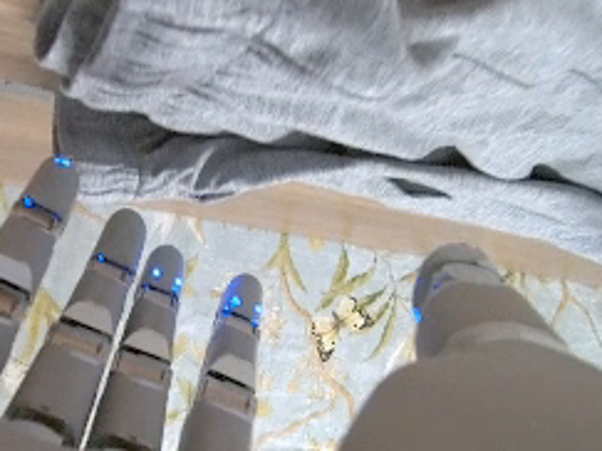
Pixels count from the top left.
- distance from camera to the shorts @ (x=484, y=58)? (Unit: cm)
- It's about 21 centimetres away.
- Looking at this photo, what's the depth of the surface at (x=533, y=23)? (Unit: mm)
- It's roughly 191 millimetres from the lens.
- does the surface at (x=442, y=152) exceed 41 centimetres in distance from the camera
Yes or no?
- No.
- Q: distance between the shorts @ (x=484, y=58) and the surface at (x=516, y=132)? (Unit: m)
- Estimated: 0.08 metres.
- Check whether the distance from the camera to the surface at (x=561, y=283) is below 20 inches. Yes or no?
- No.
